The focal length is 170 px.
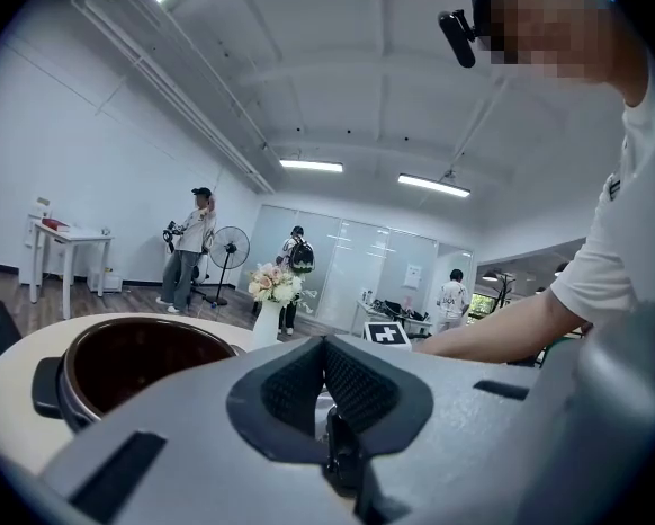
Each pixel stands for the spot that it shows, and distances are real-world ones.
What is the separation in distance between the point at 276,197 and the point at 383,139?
295.0cm

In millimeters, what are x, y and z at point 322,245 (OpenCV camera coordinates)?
(-116, -404, 3893)

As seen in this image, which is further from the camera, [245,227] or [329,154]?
[245,227]

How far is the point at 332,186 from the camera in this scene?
4.01 meters

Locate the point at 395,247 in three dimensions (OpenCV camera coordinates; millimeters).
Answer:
(1518, -329, 3641)

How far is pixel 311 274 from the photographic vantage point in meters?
3.86

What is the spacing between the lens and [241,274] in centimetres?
415.0

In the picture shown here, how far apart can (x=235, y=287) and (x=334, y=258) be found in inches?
107.10

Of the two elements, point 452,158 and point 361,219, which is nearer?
point 452,158

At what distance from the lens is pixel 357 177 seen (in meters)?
3.93

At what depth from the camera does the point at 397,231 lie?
3.66m

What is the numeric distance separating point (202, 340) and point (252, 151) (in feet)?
13.82

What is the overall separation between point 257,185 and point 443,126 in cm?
447.8

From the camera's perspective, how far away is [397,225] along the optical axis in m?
3.67

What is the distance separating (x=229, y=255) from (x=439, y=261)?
4.40m

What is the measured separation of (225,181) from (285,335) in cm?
337.4

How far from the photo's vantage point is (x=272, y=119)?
2.78 metres

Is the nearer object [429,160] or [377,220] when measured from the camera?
[429,160]

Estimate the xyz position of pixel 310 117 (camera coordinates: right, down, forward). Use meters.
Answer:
(-0.314, -2.783, 2.620)

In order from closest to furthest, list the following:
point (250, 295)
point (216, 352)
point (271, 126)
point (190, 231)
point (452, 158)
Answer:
point (216, 352) → point (190, 231) → point (452, 158) → point (271, 126) → point (250, 295)

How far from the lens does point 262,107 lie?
246.5 cm

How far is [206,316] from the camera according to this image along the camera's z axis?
2143mm

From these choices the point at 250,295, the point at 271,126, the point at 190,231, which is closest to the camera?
the point at 190,231
